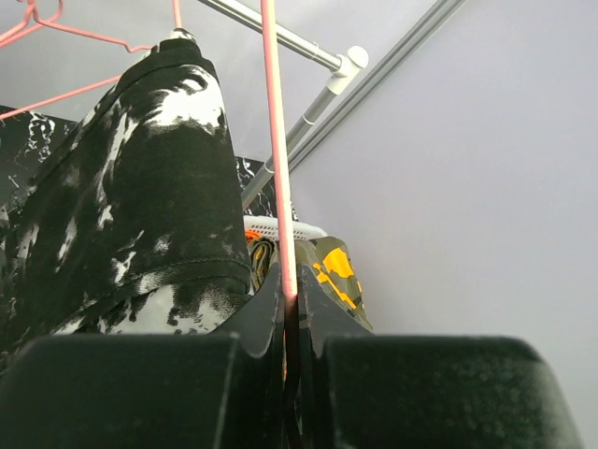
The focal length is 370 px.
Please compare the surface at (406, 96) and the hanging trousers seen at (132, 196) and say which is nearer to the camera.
the hanging trousers seen at (132, 196)
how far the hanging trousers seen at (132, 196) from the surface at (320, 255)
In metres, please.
roughly 0.632 m
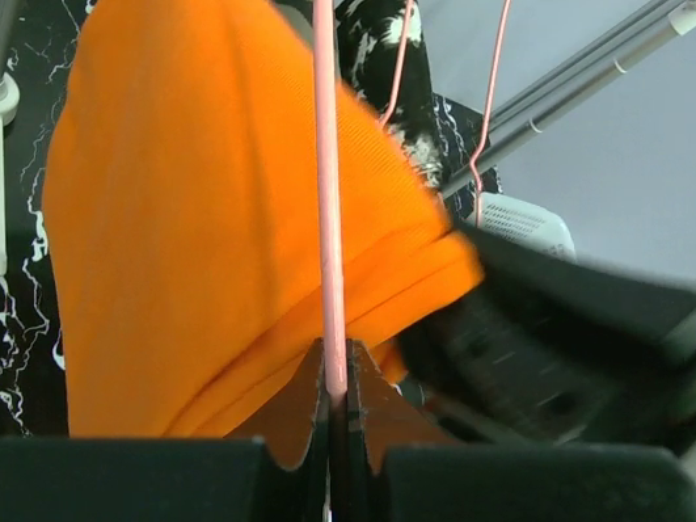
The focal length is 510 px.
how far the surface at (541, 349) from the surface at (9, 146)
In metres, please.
roughly 0.552 m
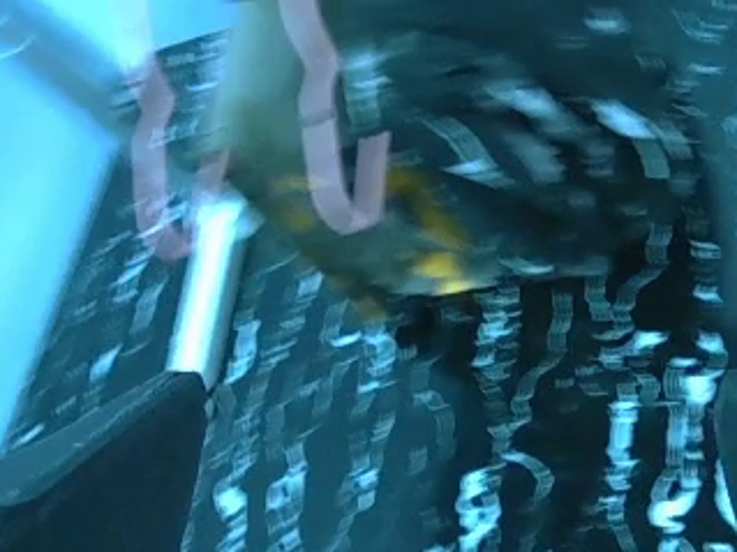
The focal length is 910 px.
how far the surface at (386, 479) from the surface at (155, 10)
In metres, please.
roughly 0.645 m
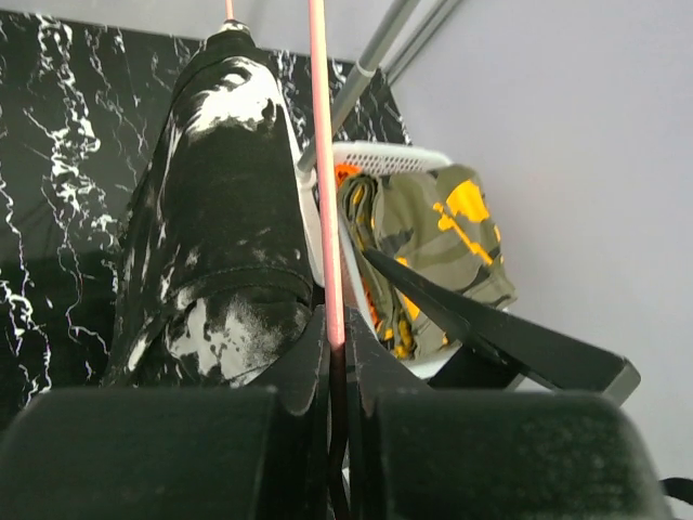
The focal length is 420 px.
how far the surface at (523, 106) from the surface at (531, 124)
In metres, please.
roughly 0.033 m
